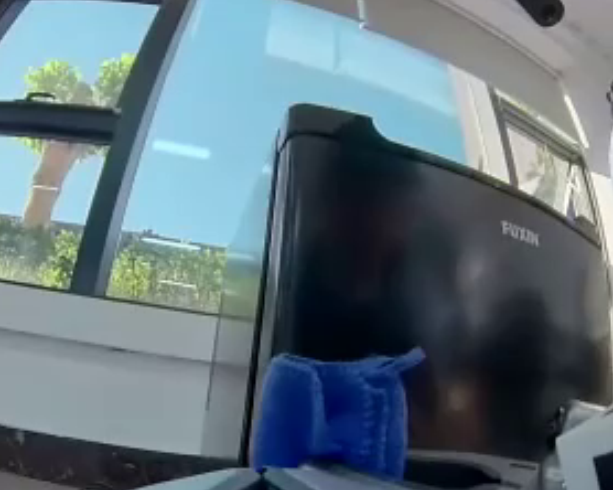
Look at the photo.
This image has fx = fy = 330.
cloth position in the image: column 334, row 413
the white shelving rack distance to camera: no white shelving rack in view
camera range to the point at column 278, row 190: 23.9 cm
